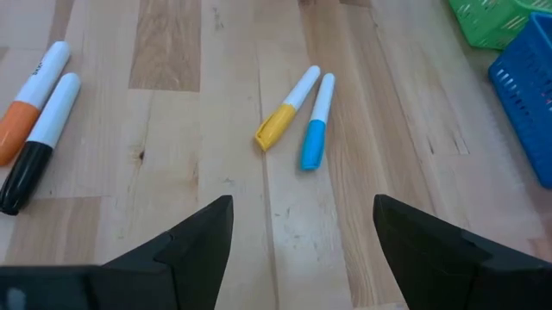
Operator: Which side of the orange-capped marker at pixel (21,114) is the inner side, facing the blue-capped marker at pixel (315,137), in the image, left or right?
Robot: right
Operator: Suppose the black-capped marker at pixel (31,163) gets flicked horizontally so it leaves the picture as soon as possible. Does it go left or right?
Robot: left
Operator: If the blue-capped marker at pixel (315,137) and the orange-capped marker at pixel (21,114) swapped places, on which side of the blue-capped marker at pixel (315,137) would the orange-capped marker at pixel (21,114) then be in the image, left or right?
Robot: right
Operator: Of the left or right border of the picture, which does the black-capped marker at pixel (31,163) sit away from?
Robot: right
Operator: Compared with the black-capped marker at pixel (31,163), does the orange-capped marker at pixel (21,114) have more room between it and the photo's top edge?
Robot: no
